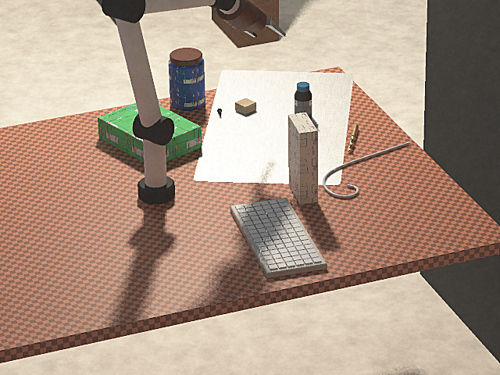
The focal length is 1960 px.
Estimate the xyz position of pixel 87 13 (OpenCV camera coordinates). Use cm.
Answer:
(-58.0, -61.9, 697.3)

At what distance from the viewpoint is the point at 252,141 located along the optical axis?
180.77 inches

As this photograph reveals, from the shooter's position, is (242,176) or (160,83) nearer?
(242,176)

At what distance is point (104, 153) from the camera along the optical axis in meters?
4.555

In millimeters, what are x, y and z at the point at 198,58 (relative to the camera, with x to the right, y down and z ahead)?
(-123, -308, 4691)

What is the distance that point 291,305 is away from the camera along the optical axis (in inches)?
205.95

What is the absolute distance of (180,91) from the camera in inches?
185.65

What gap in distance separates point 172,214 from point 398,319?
1071 millimetres

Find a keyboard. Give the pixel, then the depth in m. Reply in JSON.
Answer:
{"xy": [277, 237], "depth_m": 4.162}

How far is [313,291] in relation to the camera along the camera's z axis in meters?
4.038

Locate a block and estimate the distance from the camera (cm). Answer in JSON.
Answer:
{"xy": [245, 105], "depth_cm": 471.3}

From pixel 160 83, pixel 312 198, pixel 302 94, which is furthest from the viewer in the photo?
pixel 160 83

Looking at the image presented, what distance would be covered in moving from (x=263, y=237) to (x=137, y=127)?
0.380 m

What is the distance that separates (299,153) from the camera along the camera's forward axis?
426.0 centimetres

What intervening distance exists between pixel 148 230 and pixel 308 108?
2.072ft

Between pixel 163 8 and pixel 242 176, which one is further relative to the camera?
pixel 242 176

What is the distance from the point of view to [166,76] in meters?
6.497

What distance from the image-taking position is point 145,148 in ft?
14.084

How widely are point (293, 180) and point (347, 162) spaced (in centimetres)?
19.6
